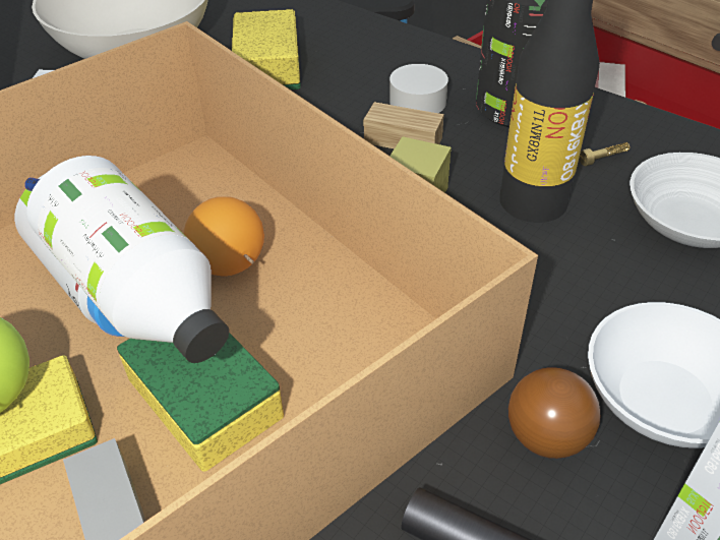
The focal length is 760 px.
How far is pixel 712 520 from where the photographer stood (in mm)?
394

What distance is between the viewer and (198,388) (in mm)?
486

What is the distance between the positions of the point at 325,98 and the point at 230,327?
0.326 metres

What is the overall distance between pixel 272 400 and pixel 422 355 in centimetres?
12.0

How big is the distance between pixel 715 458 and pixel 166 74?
1.768 ft

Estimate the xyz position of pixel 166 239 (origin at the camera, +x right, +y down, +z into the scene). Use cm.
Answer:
(-11.4, -1.8, 44.7)

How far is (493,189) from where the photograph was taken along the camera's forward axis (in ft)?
2.255

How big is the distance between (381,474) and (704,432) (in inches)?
8.39

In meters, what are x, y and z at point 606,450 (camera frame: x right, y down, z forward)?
(0.161, 0.118, 0.496)

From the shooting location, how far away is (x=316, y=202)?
2.088 ft

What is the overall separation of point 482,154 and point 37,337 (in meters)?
0.424

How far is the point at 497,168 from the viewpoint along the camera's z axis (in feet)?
2.328

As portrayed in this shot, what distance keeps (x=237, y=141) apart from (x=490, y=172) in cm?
23.6

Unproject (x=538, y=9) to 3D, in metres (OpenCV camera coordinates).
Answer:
(0.155, -0.227, 0.660)

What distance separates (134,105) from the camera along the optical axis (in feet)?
2.227

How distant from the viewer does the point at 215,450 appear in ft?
1.568

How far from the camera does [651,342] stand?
543 mm

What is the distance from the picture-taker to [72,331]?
0.573 m

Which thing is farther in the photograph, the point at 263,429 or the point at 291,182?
the point at 291,182
